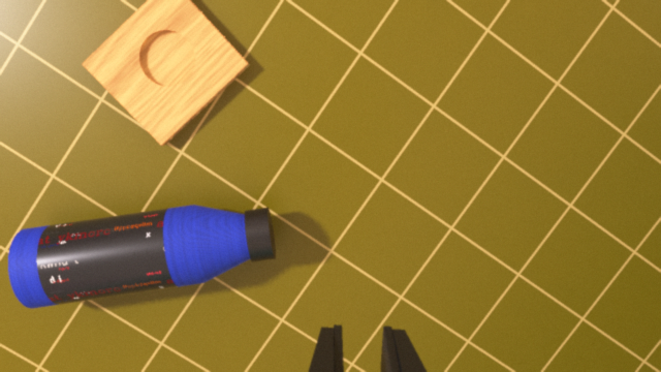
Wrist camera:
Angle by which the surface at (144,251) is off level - 14 degrees
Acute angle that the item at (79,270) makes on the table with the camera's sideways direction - 8 degrees
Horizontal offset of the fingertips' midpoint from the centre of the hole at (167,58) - 12 centimetres
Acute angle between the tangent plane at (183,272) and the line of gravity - 64 degrees
